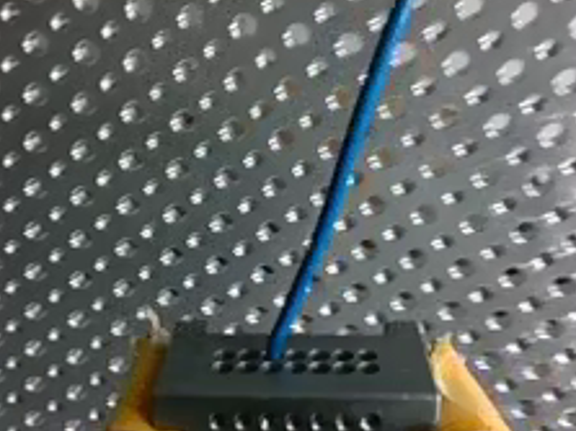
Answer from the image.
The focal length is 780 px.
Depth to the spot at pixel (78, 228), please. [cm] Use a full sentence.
Judging by eye, the spot at pixel (78, 228) is 33.4cm from the camera.

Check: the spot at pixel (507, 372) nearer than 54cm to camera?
Yes

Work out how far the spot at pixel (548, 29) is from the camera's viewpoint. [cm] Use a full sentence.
The spot at pixel (548, 29) lies at roughly 28.2cm from the camera.

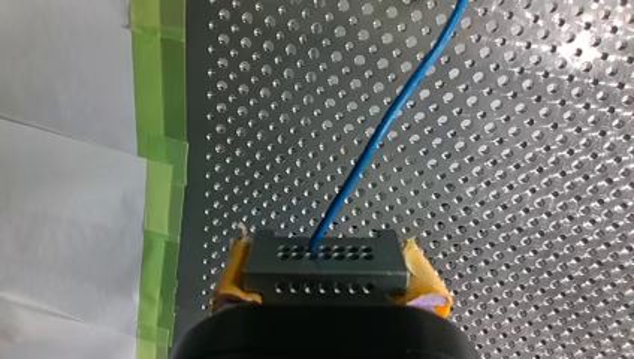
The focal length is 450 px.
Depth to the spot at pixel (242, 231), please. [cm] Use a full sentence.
Judging by eye, the spot at pixel (242, 231) is 45.8cm from the camera.

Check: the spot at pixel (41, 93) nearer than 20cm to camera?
No

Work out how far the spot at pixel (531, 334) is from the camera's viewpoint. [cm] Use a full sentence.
The spot at pixel (531, 334) lies at roughly 46.4cm from the camera.

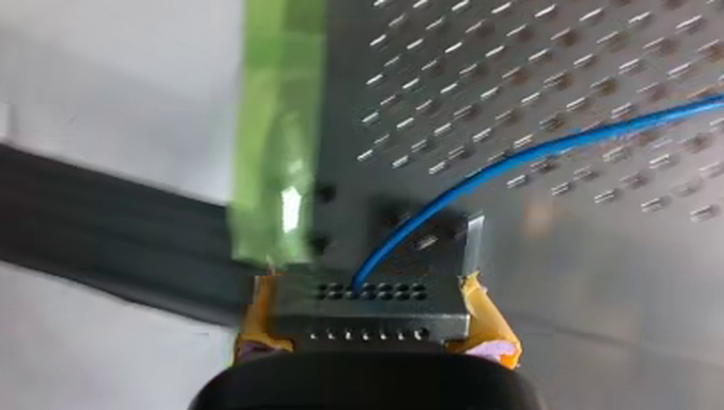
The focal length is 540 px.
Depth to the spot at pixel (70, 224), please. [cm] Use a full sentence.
Judging by eye, the spot at pixel (70, 224) is 38.0cm from the camera.

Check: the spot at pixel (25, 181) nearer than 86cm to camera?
Yes

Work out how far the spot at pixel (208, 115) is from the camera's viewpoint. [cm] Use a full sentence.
The spot at pixel (208, 115) lies at roughly 32.1cm from the camera.

